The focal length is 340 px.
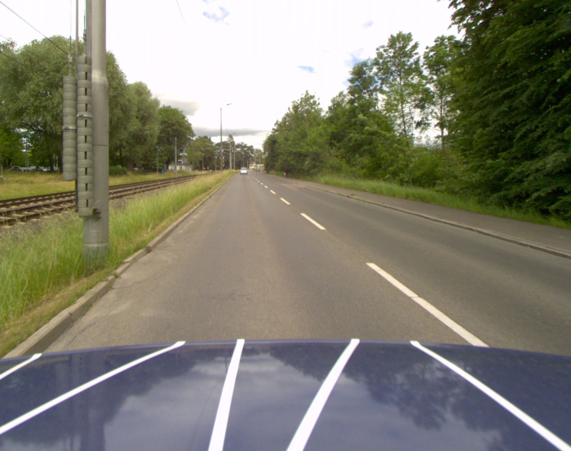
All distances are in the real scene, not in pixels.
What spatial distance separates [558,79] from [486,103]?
4679 millimetres

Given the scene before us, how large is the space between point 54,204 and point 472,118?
19.0 m

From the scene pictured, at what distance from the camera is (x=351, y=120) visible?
26.4 m

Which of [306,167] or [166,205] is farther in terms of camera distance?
[306,167]

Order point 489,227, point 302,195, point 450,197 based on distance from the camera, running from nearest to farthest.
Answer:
1. point 489,227
2. point 450,197
3. point 302,195

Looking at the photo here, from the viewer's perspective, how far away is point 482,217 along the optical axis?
39.2 feet

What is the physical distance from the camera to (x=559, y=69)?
10.2m

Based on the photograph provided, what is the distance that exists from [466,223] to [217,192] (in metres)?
15.4

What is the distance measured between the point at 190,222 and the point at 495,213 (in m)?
9.43

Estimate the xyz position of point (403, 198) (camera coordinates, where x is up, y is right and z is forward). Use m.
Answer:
(1.41, 5.46, 17.15)

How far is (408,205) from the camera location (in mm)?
14816

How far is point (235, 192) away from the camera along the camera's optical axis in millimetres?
22685

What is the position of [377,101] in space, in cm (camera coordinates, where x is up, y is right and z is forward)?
(972, 698, 2633)

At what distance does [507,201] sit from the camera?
1273cm

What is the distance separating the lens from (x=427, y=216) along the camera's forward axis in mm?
11833

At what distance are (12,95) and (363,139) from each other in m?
34.9

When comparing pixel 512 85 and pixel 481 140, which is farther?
pixel 481 140

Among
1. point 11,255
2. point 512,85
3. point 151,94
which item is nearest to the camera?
point 11,255

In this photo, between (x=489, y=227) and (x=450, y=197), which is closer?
(x=489, y=227)

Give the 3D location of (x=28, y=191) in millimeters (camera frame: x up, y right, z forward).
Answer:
(2244, -17878, 21279)

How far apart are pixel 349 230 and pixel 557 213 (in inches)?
198

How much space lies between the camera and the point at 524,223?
34.5 ft

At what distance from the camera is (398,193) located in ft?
58.1
